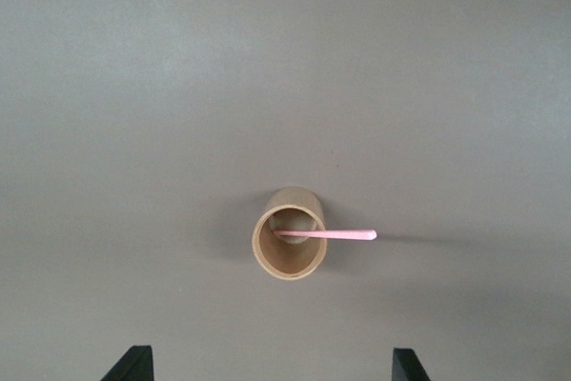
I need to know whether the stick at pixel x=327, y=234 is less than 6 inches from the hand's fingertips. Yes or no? no
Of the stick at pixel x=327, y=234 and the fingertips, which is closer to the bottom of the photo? the fingertips
